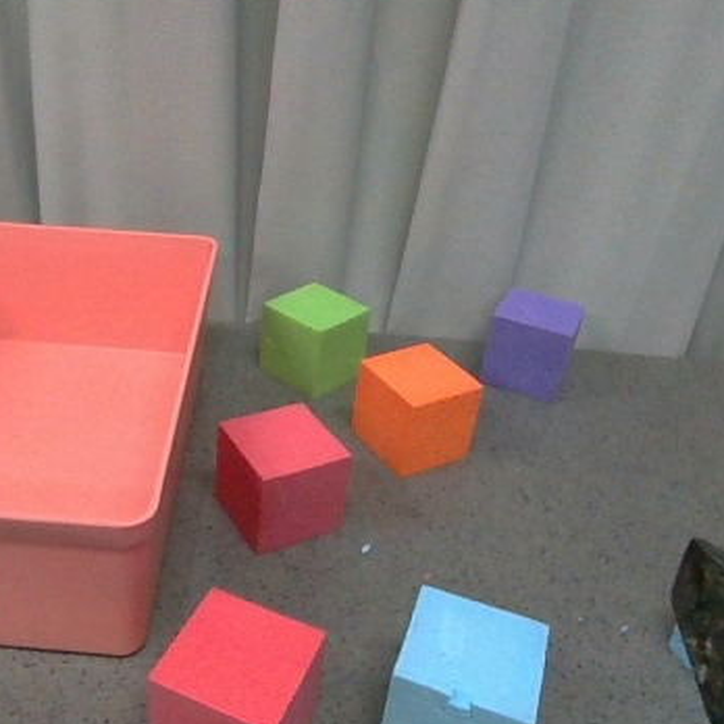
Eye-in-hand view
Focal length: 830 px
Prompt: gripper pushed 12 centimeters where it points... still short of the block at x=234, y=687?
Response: Yep

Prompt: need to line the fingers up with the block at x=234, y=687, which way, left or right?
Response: Left, I think.

